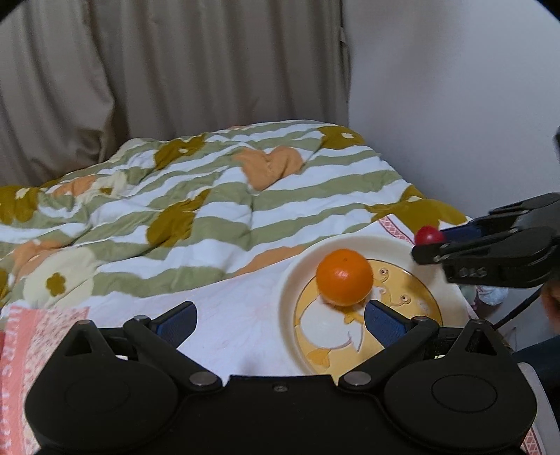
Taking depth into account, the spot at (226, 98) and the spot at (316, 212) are 83.0 cm apart.
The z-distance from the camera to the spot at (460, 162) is 64.7 cm.
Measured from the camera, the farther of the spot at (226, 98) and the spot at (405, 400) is the spot at (226, 98).
